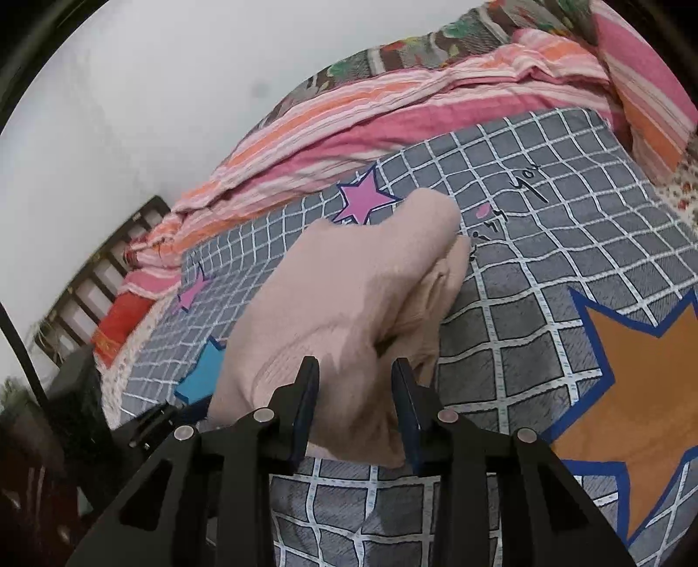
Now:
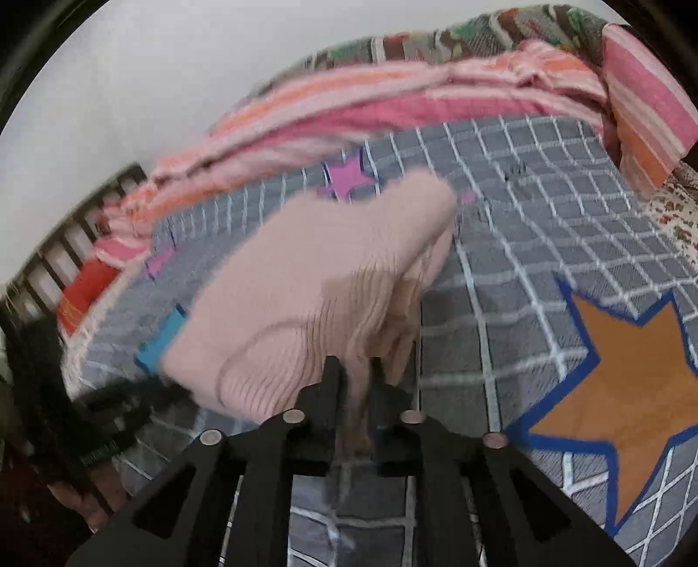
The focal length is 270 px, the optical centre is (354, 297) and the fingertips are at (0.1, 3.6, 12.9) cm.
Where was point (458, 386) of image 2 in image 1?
[472, 413]
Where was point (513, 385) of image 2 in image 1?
[525, 411]
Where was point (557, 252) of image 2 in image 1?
[573, 262]
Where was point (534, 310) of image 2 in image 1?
[548, 332]
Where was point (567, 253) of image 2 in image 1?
[583, 261]
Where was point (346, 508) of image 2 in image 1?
[370, 526]
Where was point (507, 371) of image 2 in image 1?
[519, 396]
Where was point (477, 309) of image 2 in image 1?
[492, 334]
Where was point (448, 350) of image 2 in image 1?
[464, 377]
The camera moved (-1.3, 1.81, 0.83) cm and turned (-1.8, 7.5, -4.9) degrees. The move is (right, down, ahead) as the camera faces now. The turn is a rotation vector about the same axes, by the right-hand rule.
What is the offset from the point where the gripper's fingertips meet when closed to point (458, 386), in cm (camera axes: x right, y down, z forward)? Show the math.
In image 1: (472, 413)
Lens distortion: too large to triangulate
Estimated depth ≈ 13.2 cm
Right of the camera ≈ 5.6 cm
Down from the camera ≈ 4.8 cm
Offset = (right, down, depth) - fingertips = (5.6, 4.8, 13.2) - (0.1, 3.6, 12.9) = (5.5, 1.2, 0.3) cm
Between the fingers? no
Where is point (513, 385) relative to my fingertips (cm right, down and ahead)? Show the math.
In image 1: (525, 411)
Lens distortion: too large to triangulate
Estimated depth ≈ 11.9 cm
Right of the camera ≈ 8.4 cm
Down from the camera ≈ 4.6 cm
Offset = (right, down, depth) - fingertips = (8.4, 4.6, 11.9) - (0.1, 3.6, 12.9) = (8.3, 1.0, -1.0) cm
Between the fingers? no
